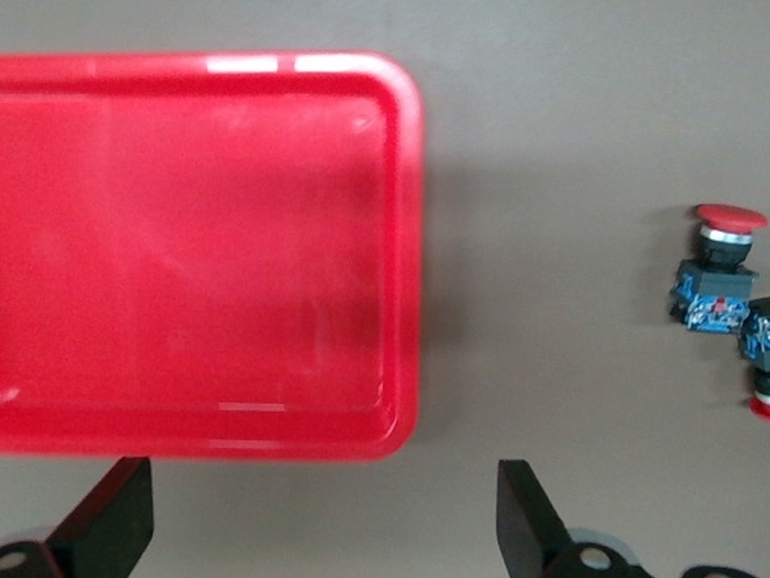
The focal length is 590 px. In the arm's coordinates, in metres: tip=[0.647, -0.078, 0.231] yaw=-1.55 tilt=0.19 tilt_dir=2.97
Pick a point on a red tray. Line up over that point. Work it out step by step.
Red tray: at (149, 79)
Spot straight below the gripper: (359, 249)
Gap right in the picture ≈ -0.121 m
Gap up in the picture ≈ 0.112 m
Picture right, in the arm's axes = (cos(yaw), sin(yaw)) = (cos(-1.55), sin(-1.55)) = (0.021, -1.000)
Picture up, in the arm's axes = (-sin(yaw), cos(yaw)) = (1.000, 0.021)
Move = gap right × picture right + gap up × picture up = -0.121 × (0.021, -1.000) + 0.112 × (1.000, 0.021) = (0.109, 0.123) m
Target = tip + move = (0.647, -0.078) + (0.109, 0.123) = (0.756, 0.045) m
Distance to move = √(0.109² + 0.123²) = 0.164 m
Already lined up (within 0.02 m)? 0.164 ≥ 0.02, so no
